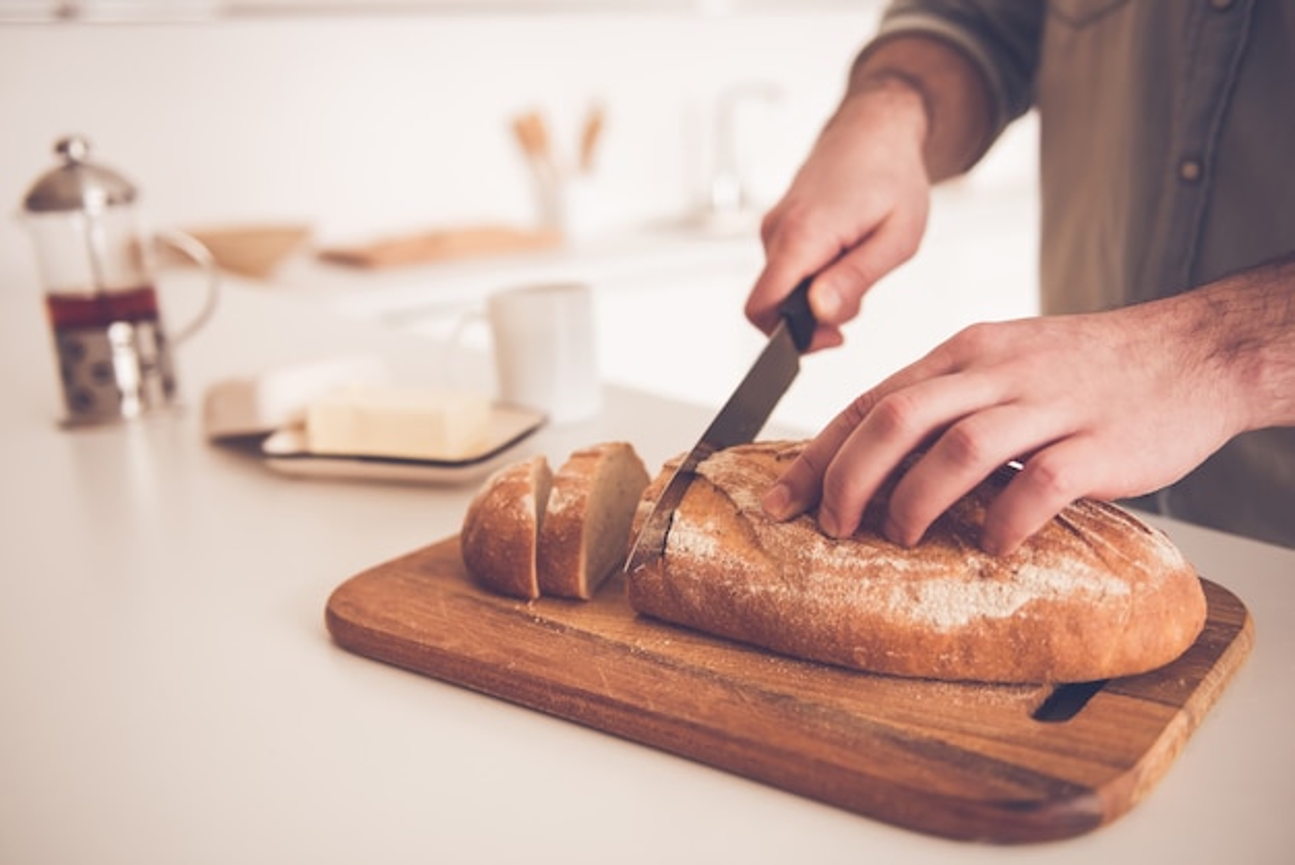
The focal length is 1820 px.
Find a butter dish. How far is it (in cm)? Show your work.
Pixel: (406, 468)
Endpoints: (267, 464), (543, 425)
Size in the image = sqrt((543 - 267)**2 + (464 - 425)**2) = 279 px
True size ~ 16.2 cm
Distance from the camera = focal length * true size / size in the image = 1820 * 16.2 / 279 = 105.7 cm
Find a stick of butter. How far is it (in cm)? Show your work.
Pixel: (398, 423)
Endpoints: (307, 421), (489, 423)
Size in the image = sqrt((489 - 307)**2 + (423 - 421)**2) = 182 px
True size ~ 10.5 cm
Distance from the camera = focal length * true size / size in the image = 1820 * 10.5 / 182 = 105.0 cm
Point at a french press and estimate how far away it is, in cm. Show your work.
Pixel: (106, 290)
Endpoints: (71, 137), (135, 416)
Size in the image = sqrt((135 - 71)**2 + (416 - 137)**2) = 286 px
True size ~ 19.3 cm
Distance from the camera = focal length * true size / size in the image = 1820 * 19.3 / 286 = 122.8 cm
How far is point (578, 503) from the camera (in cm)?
88.2
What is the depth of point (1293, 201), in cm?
102.9
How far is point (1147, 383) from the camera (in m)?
0.792
